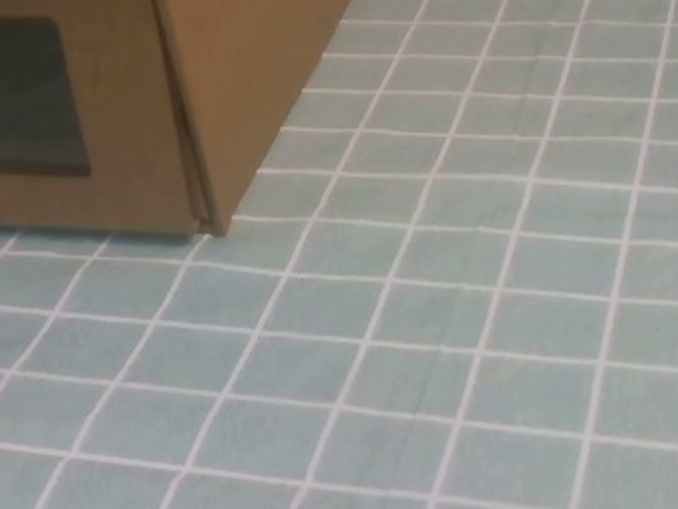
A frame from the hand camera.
Query: Work out how far pixel <210, 427> is from the camera's viewpoint. Round it. Use a full sentence.
Result: The distance between the lens and pixel <210, 427> is 19 inches.
Query: Need to know the nearer one: pixel <302, 266> or pixel <544, 77>. Use a full sentence.
Result: Comparing how far pixel <302, 266> and pixel <544, 77> are from the camera, the nearer is pixel <302, 266>.
Query: Along the viewing direction, how far away is pixel <264, 501>? Round it. Use a full sentence.
Result: Measured from the camera, pixel <264, 501> is 17 inches away.
Query: Depth to pixel <461, 101>, please. Round it. Use a full sentence.
Result: The depth of pixel <461, 101> is 25 inches.
Query: Between pixel <270, 433> and pixel <608, 409>, how far is it? Round it. Use a full sentence.
Result: In the real scene, pixel <608, 409> and pixel <270, 433> are separated by 5 inches, point to point.
Query: Camera distance of pixel <270, 433>? Round it. Use a full sentence.
Result: Relative to the camera, pixel <270, 433> sits at a depth of 18 inches.
